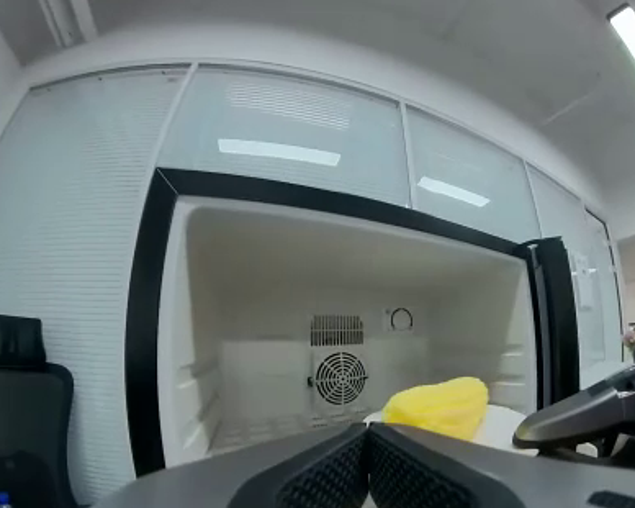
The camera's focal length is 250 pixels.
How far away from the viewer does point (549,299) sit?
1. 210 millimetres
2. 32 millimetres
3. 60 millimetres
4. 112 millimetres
1.

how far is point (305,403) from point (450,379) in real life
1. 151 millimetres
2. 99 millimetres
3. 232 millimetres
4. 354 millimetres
3.

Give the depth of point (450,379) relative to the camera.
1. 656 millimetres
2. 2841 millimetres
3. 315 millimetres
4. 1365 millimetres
3.

